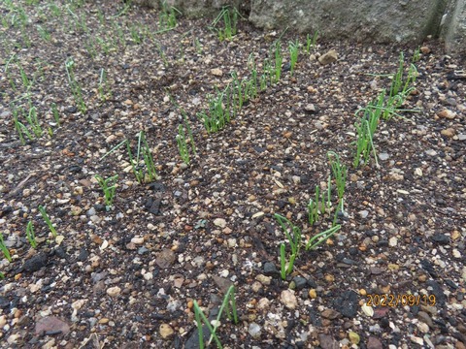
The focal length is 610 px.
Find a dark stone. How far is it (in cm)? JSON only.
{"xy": [347, 303], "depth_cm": 49.1}
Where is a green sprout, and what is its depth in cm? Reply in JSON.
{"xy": [292, 245], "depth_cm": 50.6}
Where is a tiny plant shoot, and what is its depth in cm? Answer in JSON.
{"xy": [48, 220], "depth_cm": 55.0}
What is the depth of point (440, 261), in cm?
51.3
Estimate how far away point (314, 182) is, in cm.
58.3
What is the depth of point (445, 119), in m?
0.628
